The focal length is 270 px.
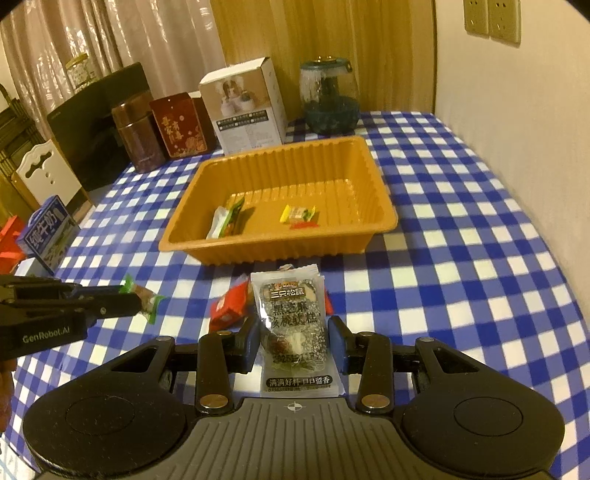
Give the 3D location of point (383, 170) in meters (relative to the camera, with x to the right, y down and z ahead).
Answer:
(0.150, -0.144, 0.439)

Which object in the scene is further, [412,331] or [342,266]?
[342,266]

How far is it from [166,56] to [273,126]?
3.953 feet

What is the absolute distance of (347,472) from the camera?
0.04 m

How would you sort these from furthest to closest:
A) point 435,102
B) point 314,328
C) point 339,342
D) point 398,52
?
1. point 435,102
2. point 398,52
3. point 314,328
4. point 339,342

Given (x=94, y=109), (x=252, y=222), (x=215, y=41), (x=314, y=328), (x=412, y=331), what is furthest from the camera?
(x=215, y=41)

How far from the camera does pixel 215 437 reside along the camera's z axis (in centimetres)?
4.5

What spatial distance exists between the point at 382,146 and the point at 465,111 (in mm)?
215

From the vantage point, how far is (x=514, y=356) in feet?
0.65

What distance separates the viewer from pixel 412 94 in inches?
22.21

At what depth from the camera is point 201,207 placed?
0.39 metres

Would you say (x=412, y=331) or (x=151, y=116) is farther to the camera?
(x=151, y=116)

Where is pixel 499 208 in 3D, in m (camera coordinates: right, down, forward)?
(0.314, -0.072, 0.334)

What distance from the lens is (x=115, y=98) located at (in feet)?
2.09

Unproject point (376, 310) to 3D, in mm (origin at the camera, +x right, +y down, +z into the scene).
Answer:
(84, 57, 273)

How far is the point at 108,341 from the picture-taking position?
294 millimetres

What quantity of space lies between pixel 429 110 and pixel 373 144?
0.884ft

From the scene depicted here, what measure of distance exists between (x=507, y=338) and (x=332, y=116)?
0.49 m

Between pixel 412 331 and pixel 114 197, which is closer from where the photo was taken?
pixel 412 331

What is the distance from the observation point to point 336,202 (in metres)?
0.40

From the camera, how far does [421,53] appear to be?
476 mm

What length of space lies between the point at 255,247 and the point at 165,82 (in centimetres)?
151.6

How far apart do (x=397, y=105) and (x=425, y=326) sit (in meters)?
0.58
